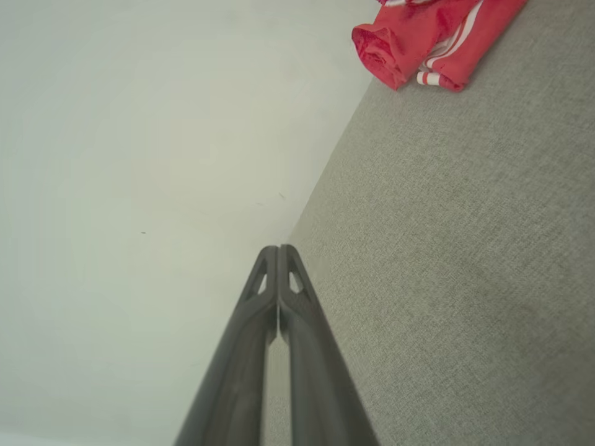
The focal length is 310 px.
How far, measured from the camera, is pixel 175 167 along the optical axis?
586mm

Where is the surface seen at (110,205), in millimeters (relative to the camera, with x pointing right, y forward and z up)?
(-380, 604, 35)

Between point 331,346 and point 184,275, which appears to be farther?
point 184,275

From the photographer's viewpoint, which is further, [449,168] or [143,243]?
[143,243]

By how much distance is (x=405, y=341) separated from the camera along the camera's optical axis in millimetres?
201

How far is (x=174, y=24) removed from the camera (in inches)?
19.56

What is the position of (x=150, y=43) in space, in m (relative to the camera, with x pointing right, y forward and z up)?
(-0.241, 0.504, 0.295)

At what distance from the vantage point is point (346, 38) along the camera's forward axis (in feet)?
1.726

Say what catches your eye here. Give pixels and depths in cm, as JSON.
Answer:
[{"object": "garment", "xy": [426, 44], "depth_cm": 25.7}]

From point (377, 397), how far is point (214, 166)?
1.652 feet

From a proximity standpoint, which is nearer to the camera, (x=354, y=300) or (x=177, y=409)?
(x=354, y=300)

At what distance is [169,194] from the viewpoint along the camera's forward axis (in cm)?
60.7

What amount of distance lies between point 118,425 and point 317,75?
3.772ft

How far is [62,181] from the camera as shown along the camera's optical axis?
573 millimetres

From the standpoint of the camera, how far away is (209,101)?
0.547 m

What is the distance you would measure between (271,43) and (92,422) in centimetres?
117.1

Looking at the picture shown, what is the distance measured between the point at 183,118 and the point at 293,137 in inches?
7.98

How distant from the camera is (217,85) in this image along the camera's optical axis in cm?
53.8
